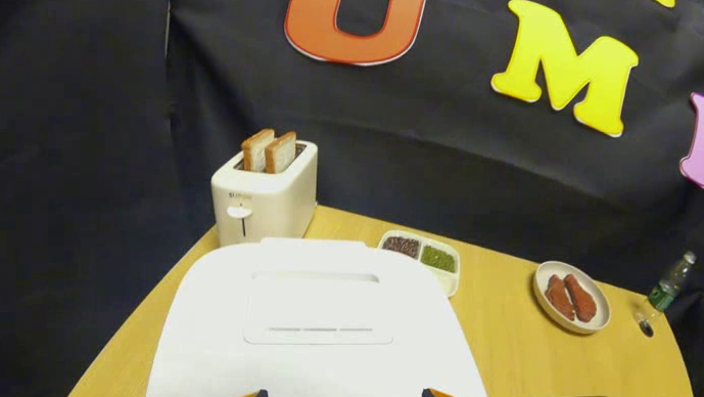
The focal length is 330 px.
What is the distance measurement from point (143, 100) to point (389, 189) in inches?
22.58

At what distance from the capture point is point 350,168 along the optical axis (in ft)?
2.239

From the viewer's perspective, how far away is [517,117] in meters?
0.588

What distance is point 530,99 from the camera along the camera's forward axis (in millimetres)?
568

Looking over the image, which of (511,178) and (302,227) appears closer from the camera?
(302,227)

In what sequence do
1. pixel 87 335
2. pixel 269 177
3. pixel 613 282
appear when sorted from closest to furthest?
pixel 269 177 < pixel 87 335 < pixel 613 282

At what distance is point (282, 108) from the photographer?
0.645 meters

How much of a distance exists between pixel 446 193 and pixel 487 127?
0.608 feet

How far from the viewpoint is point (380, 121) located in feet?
2.092

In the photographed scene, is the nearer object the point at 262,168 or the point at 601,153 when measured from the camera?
the point at 262,168

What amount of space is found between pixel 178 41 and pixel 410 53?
0.484 meters

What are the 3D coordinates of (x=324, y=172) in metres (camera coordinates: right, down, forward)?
(-0.058, -0.064, 0.693)

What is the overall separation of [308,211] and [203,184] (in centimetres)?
33.3

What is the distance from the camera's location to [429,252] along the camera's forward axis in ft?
1.859

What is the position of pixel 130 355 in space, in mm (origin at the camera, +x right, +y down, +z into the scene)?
(-269, 193, 277)

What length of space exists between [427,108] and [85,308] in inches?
35.68

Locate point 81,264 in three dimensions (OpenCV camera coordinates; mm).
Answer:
(-593, 122, 516)

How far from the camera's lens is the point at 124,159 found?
1.843 feet

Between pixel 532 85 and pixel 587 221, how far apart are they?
14.81 inches

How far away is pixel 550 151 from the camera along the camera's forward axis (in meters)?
0.598

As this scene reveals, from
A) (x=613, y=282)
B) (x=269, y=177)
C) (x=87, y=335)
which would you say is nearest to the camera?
(x=269, y=177)

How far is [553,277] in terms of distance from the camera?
1.738ft
